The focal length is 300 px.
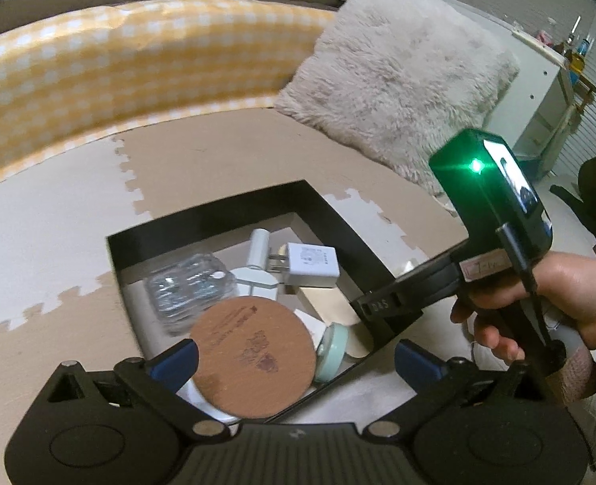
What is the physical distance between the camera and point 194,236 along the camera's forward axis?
26.0 cm

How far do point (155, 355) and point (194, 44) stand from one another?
1.413ft

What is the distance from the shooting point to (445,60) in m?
0.374

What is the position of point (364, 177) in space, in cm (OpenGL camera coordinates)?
(10.6, 10.6, -46.3)

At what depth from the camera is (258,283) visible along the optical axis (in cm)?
25.8

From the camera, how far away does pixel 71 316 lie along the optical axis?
0.209 metres

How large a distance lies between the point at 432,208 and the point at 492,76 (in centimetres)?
27.4

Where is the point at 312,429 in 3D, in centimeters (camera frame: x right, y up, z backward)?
(0.3, -4.1, -5.7)

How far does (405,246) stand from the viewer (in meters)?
0.375

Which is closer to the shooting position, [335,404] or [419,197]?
[335,404]

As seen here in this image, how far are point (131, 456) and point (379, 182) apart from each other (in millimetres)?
475

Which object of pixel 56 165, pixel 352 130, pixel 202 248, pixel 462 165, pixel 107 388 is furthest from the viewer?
pixel 352 130

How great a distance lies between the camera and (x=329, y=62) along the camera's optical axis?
0.464 metres

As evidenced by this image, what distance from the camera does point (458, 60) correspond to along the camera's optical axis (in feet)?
1.208

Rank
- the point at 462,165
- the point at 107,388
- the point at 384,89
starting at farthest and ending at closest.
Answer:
1. the point at 384,89
2. the point at 462,165
3. the point at 107,388

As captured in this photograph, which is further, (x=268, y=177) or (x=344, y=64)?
(x=344, y=64)

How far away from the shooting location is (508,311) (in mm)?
153

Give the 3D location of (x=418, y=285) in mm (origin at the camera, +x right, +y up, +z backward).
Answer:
(68, -24, -158)

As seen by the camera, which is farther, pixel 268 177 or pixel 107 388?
pixel 268 177

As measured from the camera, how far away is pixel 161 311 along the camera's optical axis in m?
0.224

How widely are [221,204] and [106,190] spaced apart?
19.3 cm

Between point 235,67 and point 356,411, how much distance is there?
21.06 inches

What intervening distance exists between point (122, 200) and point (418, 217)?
1.354 ft
